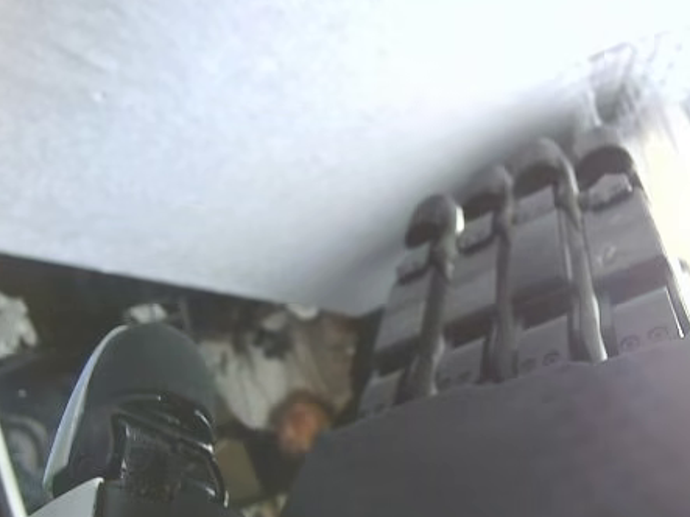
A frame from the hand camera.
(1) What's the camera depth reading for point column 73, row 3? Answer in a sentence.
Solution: In this image, the depth of point column 73, row 3 is roughly 21.7 cm.
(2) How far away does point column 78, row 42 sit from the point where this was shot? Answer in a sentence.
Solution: Seen from the camera, point column 78, row 42 lies at a depth of 23.4 cm.
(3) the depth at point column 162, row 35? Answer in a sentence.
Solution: Point column 162, row 35 has a depth from the camera of 24.3 cm.
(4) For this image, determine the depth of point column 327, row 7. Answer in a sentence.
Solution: In this image, the depth of point column 327, row 7 is roughly 25.7 cm.
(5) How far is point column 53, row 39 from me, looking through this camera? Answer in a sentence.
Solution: The scene depth at point column 53, row 39 is 22.9 cm.
